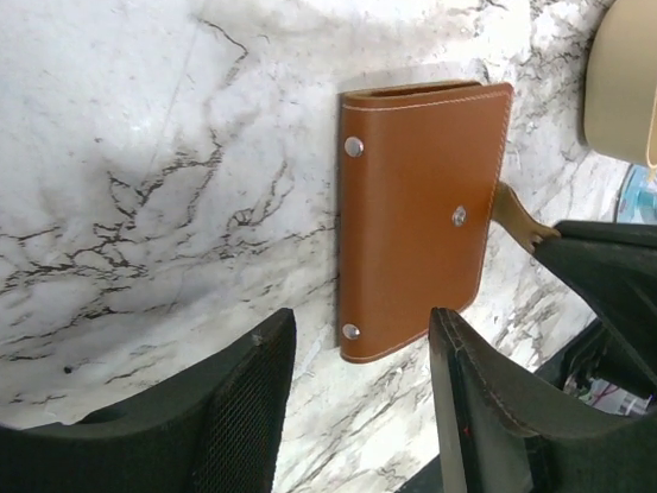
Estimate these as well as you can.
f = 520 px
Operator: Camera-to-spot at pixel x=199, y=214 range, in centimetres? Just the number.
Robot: 14.9
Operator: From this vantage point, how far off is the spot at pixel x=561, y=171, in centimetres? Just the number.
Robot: 30.8
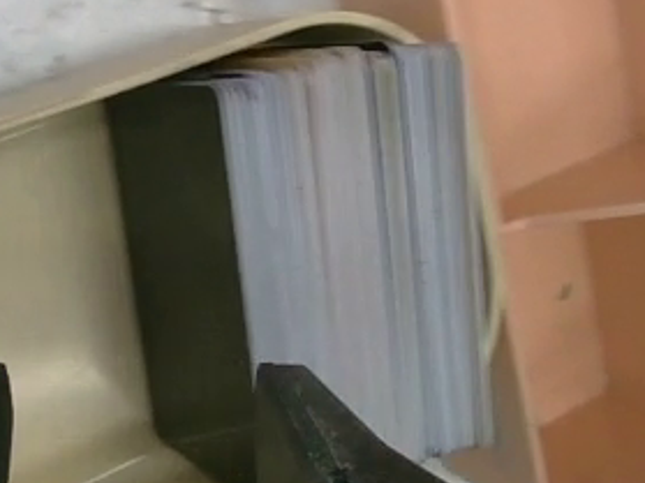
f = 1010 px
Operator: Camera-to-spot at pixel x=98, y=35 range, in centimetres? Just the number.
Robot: 22.0
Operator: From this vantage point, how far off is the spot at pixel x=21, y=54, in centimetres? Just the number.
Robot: 21.2
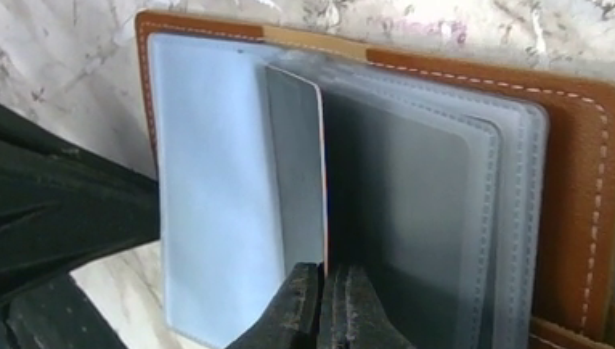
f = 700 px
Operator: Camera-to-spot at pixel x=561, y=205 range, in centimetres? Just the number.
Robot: 12.6
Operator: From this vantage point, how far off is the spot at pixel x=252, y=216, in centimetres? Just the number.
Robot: 19.4
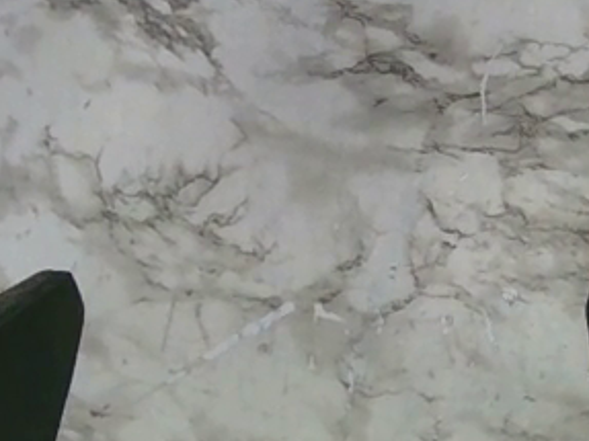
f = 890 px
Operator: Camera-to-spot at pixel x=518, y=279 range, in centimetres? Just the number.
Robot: 40.0
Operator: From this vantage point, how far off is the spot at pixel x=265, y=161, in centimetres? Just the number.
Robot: 48.6
